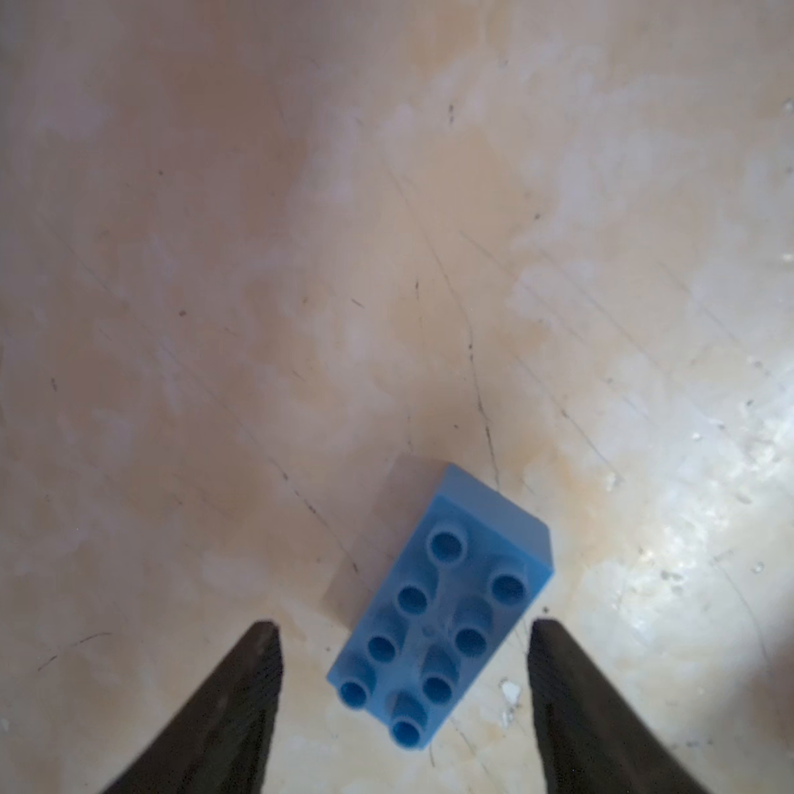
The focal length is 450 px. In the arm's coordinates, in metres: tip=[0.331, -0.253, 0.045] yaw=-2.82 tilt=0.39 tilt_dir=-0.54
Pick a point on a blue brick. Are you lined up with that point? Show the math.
Blue brick: at (440, 605)
Spot straight below the gripper: (417, 604)
Offset right in the image ≈ 0.005 m
Offset up in the image ≈ -0.002 m
Image right, in the arm's axes = (cos(yaw), sin(yaw)) = (cos(-2.82), sin(-2.82)) = (-0.949, -0.316)
Image up, in the arm's axes = (-sin(yaw), cos(yaw)) = (0.316, -0.949)
Move = offset right × image right + offset up × image up = 0.005 × (-0.949, -0.316) + (-0.002) × (0.316, -0.949) = (-0.005, 0.000) m
Goal = tip + move = (0.331, -0.253) + (-0.005, 0.000) = (0.326, -0.253) m
Distance to move = √((-0.005)² + 0.000²) = 0.005 m
Lined up (within 0.02 m)? 0.005 < 0.02, so yes
